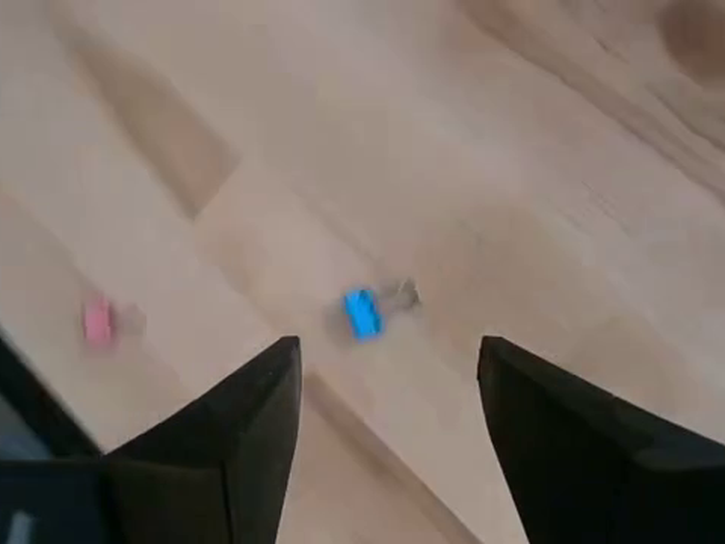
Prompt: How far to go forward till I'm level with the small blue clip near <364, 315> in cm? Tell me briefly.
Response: I'd say 5.4 centimeters.

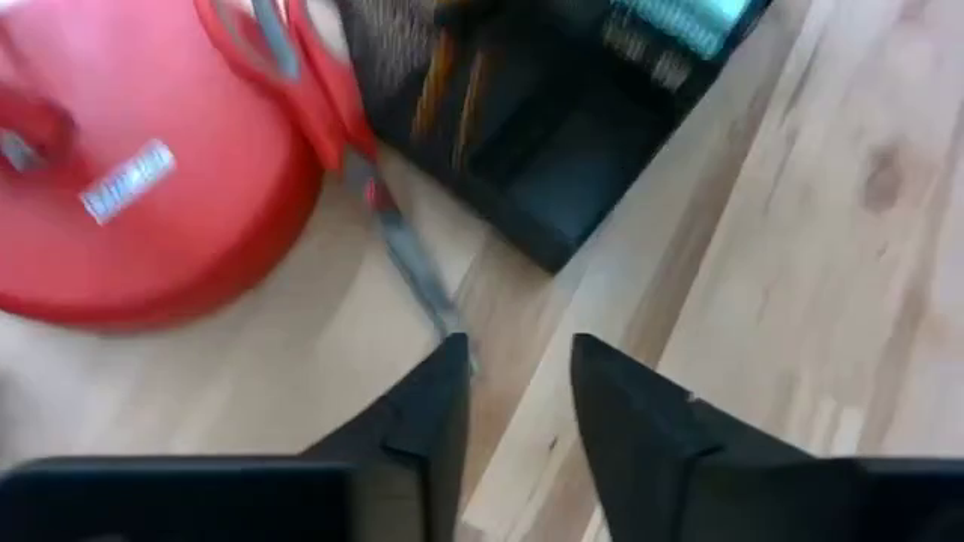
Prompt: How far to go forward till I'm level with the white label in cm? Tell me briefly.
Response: I'd say 7.8 centimeters.

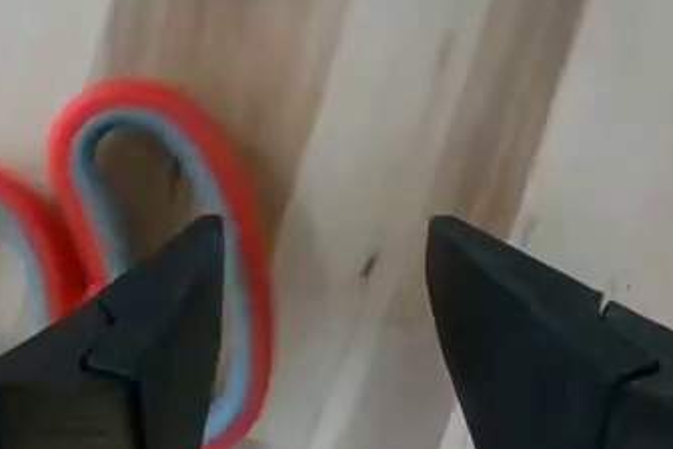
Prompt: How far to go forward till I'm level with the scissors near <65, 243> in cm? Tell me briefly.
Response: I'd say 0.8 centimeters.

